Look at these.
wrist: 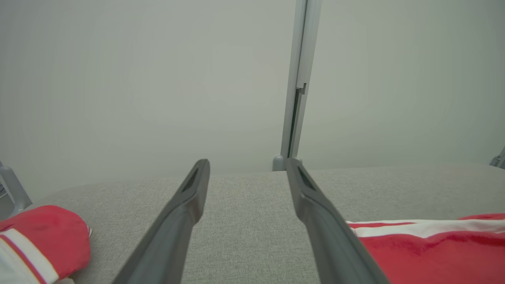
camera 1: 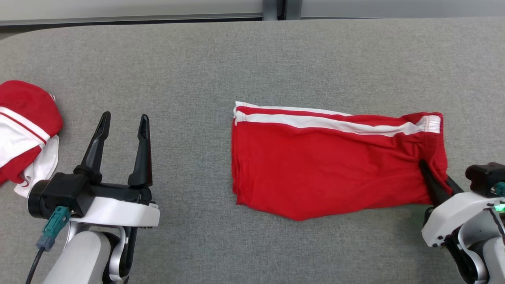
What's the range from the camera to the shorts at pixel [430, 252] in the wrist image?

It's about 19.9 cm away.

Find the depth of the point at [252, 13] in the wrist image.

Its depth is about 52.0 cm.

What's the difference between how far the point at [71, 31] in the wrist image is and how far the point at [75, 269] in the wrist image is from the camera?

Estimated 31.0 cm.

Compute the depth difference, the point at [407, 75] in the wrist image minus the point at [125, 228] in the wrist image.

It's 36.6 cm deeper.

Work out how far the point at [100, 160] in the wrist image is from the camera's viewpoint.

66.2 cm or so.

